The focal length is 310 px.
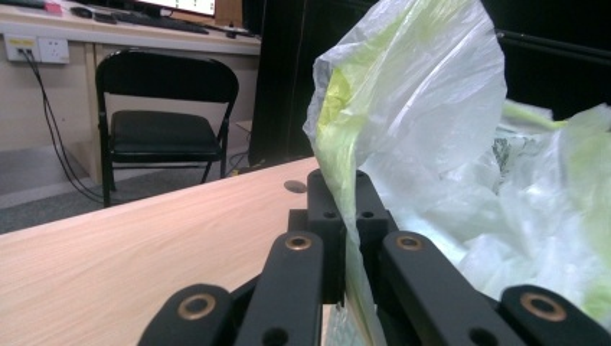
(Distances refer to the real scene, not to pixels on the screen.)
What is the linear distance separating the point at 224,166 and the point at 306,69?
721mm

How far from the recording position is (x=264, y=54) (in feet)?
5.066

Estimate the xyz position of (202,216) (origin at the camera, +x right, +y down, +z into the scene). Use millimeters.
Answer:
(-162, 68, 489)

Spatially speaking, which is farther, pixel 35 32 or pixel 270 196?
pixel 35 32

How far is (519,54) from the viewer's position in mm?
1097

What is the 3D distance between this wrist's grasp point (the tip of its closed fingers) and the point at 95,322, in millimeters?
328

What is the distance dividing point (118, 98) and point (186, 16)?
0.741 meters

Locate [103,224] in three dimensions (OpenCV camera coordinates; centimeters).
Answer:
(-28.0, 7.0, 42.8)

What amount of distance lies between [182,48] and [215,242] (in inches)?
52.33

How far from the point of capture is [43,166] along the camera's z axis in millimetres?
1474

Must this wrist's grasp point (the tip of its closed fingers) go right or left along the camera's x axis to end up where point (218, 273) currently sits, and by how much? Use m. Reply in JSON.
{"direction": "left", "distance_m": 0.122}

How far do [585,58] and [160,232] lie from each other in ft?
4.282

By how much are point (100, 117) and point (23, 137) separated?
424 millimetres

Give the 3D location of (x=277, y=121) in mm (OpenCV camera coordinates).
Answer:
(-161, -290, 1769)

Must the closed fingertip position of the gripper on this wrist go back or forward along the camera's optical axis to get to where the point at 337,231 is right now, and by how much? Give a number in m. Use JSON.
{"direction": "back", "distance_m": 0.031}

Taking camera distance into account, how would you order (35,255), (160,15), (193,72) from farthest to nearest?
(160,15)
(193,72)
(35,255)

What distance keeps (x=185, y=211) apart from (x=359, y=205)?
1.491ft

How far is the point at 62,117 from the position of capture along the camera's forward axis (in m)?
1.243

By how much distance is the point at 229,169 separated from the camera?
1.911 m

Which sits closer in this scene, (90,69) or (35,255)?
(35,255)

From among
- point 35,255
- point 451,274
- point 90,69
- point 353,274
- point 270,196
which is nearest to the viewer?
point 451,274

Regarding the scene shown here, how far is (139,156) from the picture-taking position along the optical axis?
43.61 inches

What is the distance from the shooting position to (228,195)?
0.555 m

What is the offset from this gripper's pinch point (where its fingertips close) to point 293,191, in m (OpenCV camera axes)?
(-0.035, 0.028, 0.504)

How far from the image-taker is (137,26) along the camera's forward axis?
1346mm

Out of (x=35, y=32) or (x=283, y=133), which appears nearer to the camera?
(x=35, y=32)

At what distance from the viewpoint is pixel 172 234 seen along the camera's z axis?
1.447 ft
